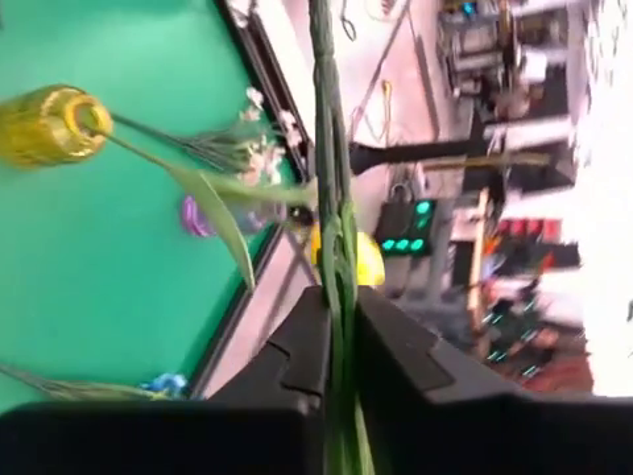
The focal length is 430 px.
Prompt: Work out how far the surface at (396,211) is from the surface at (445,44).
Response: 264.0 cm

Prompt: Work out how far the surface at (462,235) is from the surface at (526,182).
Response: 114.4 cm

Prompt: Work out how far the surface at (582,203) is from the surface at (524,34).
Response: 214.7 cm

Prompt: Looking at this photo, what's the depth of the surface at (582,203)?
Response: 437.9 cm

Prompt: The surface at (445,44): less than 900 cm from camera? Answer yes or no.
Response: yes

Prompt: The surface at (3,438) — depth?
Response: 3.3 cm

